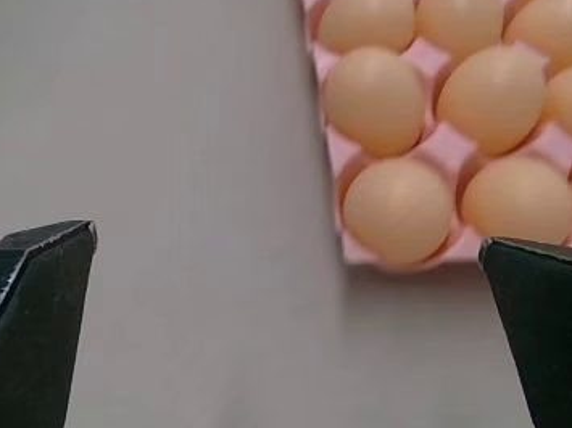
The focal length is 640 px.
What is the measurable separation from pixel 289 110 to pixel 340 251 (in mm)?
80

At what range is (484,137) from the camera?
0.255 m

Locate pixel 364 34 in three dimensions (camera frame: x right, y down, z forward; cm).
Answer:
(3.3, -7.5, 26.6)

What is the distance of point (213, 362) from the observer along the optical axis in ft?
0.706

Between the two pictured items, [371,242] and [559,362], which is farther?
[371,242]

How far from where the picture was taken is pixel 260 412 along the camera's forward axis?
0.680 ft

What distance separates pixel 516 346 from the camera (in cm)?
9.6

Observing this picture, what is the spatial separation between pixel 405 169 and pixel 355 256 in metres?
0.037

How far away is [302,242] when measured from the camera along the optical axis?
0.834ft

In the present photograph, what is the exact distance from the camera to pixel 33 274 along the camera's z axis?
72 mm

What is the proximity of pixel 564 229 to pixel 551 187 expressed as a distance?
16 millimetres

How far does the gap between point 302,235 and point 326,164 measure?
42 mm

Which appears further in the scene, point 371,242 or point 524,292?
point 371,242

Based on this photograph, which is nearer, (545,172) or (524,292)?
(524,292)

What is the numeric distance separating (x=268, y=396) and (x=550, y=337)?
13.9cm

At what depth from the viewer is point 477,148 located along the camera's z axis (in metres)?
0.252

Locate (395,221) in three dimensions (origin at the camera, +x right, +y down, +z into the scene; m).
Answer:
(0.037, 0.002, 0.218)

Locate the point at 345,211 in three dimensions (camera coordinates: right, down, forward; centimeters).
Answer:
(2.1, -0.1, 23.1)

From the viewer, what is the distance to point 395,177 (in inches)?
8.92

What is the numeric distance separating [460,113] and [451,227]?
51 mm

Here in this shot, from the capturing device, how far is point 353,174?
0.801 ft
